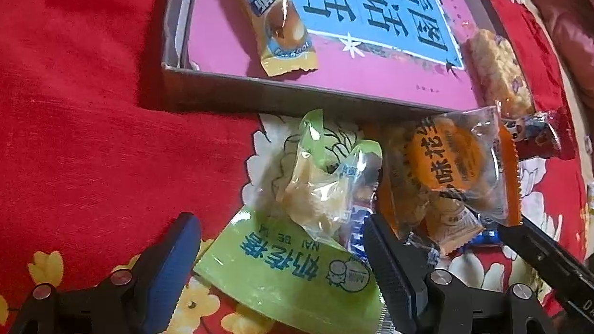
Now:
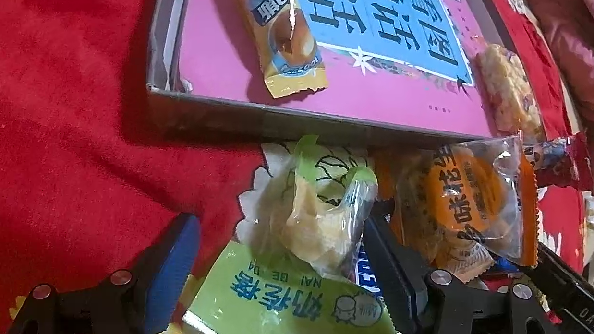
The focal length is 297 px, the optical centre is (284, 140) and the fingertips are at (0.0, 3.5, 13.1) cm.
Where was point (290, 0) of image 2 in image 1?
out of view
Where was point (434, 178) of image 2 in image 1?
[416, 145]
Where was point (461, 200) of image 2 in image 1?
[442, 163]
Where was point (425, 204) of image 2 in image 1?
[409, 168]
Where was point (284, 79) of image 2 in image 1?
[278, 61]
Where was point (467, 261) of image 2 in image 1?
[457, 227]
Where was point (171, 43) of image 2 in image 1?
[181, 31]
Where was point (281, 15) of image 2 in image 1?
[274, 7]
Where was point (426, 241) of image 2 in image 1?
[412, 204]
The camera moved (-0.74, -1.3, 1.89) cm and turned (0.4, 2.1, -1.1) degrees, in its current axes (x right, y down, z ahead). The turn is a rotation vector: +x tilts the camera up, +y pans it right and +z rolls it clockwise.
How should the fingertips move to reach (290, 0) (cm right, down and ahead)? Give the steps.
Match in image 1: out of view, so can't triangulate
Estimated depth ≈ 12.4 cm
Right of the camera ≈ 0.3 cm
Down from the camera ≈ -6.4 cm
From the fingertips = (right, down, depth) - fingertips = (0.3, -6.4, 12.4) - (0.0, 3.5, 13.1) = (0.3, -9.9, -0.7) cm
Between the fingers? no
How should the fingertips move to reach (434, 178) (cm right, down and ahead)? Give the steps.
Match in image 1: (416, 145)
Lens distortion: too large to triangulate
Estimated depth ≈ 12.7 cm
Right of the camera ≈ 7.1 cm
Down from the camera ≈ 1.8 cm
From the fingertips = (right, down, depth) - fingertips = (7.1, 1.8, 12.7) - (0.0, 3.5, 13.1) = (7.1, -1.7, -0.4) cm
Between the fingers? no
